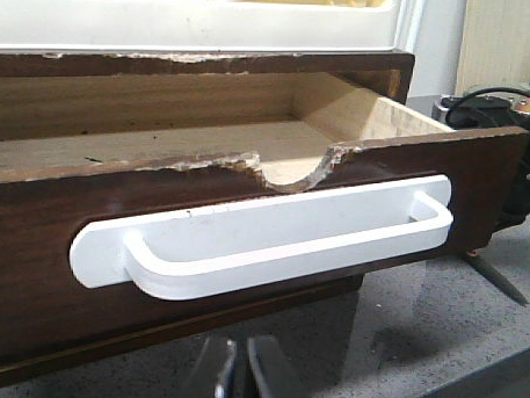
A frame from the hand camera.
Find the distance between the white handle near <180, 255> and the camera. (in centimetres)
24.2 cm.
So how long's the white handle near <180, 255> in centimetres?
18.1 cm.
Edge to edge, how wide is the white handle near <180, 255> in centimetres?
3.8 cm.
